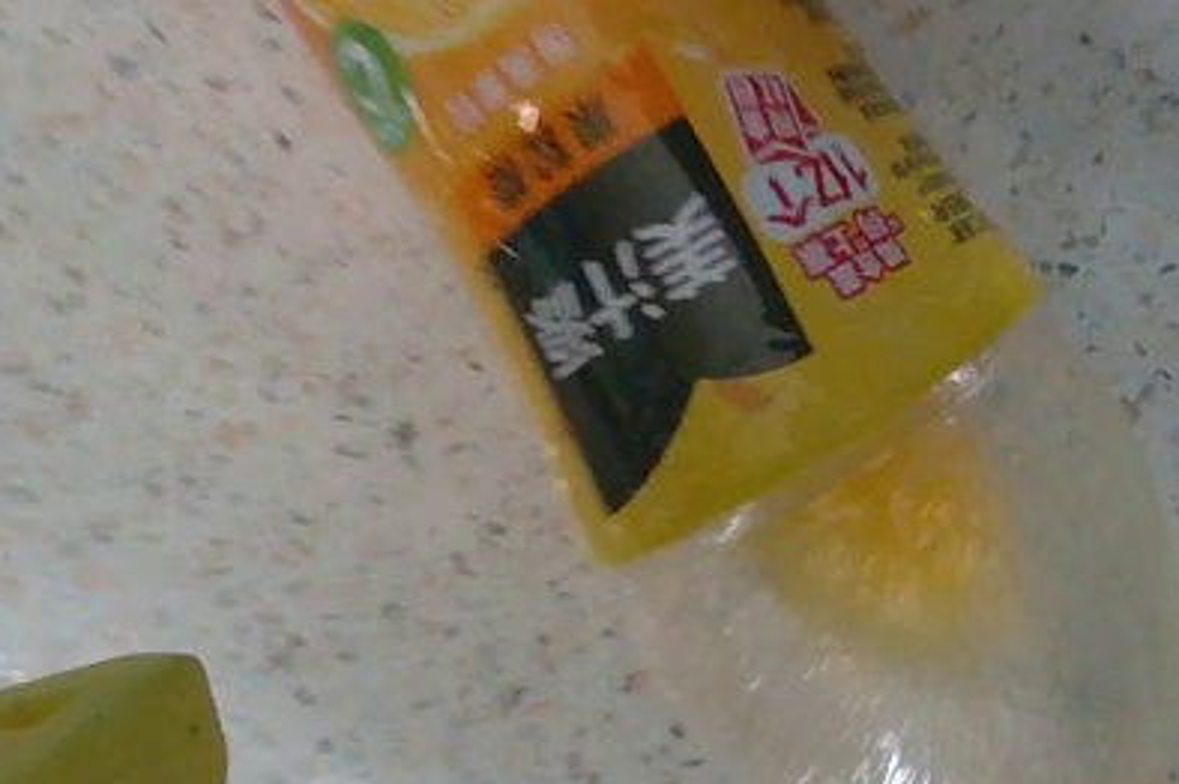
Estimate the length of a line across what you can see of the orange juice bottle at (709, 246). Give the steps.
Physical size ≈ 5.1 cm
Edges: (515, 363), (913, 124)
Size in pixels = √((913 − 515)² + (363 − 124)²) = 464 px
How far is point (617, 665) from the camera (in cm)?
17.3
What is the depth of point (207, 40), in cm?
17.9
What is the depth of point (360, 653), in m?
0.173
